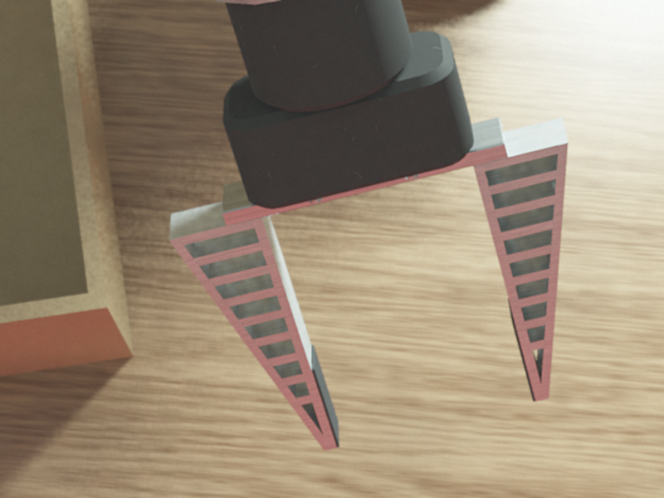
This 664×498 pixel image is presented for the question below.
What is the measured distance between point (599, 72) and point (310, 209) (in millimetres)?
165

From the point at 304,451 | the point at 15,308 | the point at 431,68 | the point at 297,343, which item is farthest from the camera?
the point at 304,451

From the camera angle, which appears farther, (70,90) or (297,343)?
(70,90)

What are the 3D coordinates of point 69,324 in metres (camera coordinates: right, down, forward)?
(-0.120, 0.035, 1.007)

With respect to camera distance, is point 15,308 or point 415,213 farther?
point 415,213

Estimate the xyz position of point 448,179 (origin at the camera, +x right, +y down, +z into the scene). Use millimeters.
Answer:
(59, -35, 1119)

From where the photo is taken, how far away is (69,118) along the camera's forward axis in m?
1.00

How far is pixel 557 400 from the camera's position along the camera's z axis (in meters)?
1.09

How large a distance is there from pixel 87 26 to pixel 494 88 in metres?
0.21

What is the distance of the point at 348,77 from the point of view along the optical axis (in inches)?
28.14

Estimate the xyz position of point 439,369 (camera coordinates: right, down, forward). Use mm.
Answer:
(54, 60, 1097)

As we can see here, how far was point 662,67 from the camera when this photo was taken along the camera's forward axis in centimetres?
113.2

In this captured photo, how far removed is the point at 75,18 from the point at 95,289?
0.472ft

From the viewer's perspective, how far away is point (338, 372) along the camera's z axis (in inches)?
43.18

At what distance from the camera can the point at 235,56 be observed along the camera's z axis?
3.724 feet

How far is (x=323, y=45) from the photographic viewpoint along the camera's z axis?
0.71 m

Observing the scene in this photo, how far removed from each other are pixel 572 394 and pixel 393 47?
40.9cm

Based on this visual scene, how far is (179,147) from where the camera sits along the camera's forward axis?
44.26 inches

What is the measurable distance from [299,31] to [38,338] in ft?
1.18

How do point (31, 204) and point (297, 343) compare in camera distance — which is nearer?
point (297, 343)

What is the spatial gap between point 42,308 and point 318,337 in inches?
6.73

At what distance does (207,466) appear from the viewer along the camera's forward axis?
1087 millimetres

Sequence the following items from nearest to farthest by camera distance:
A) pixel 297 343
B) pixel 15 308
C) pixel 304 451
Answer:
pixel 297 343 < pixel 15 308 < pixel 304 451
